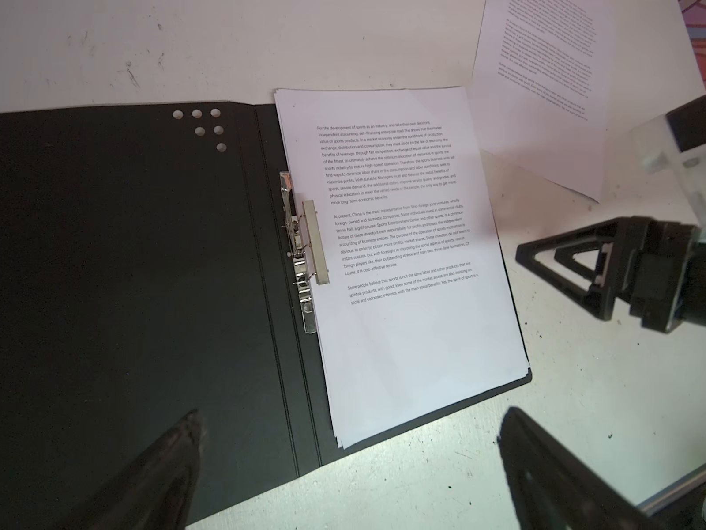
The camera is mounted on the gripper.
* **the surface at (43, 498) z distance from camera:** 20.3cm
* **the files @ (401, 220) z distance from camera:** 30.2cm
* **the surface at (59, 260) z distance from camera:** 21.9cm
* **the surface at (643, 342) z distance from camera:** 37.2cm
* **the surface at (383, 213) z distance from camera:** 29.7cm
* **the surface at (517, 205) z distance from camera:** 34.6cm
